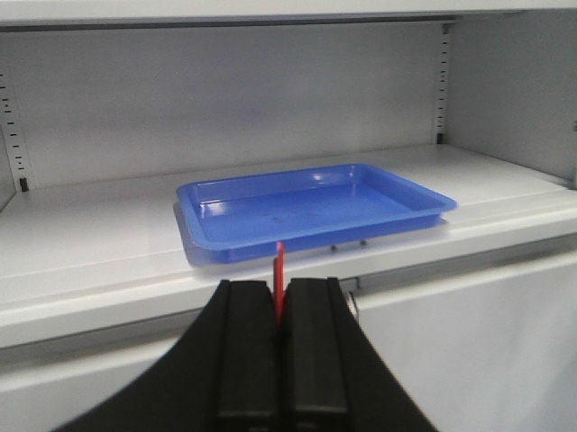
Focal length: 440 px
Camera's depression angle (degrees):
22
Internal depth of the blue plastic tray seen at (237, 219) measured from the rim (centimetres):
3.3
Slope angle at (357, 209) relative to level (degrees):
1
